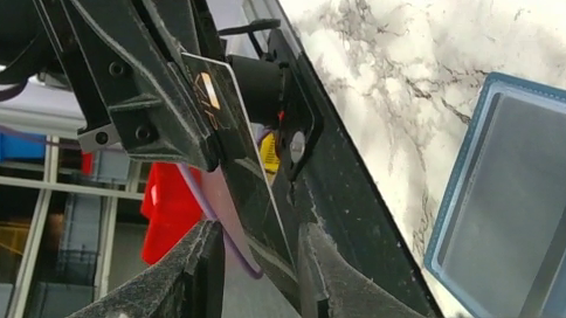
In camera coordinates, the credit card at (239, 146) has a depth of seventeen centimetres.
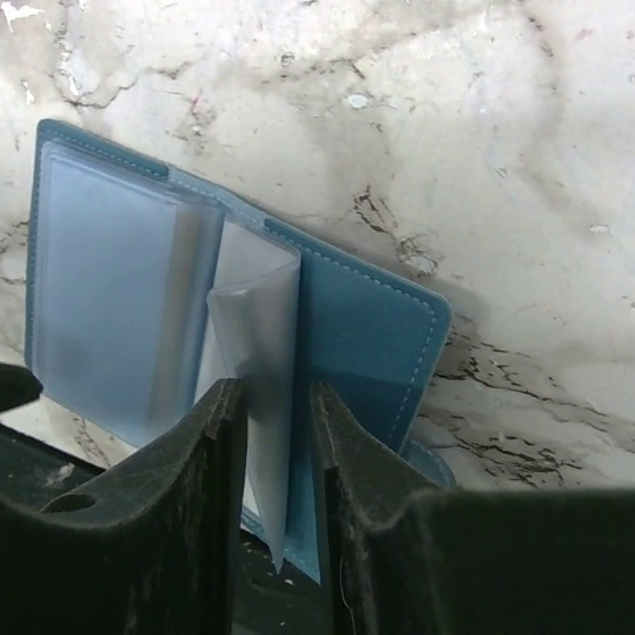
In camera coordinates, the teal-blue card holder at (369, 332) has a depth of fifteen centimetres.
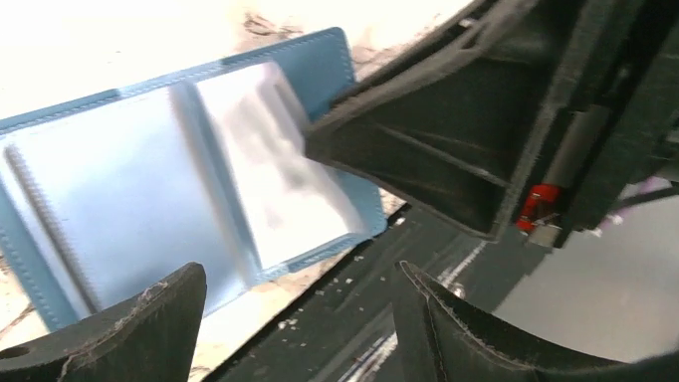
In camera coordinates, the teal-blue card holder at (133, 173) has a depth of seventeen centimetres.
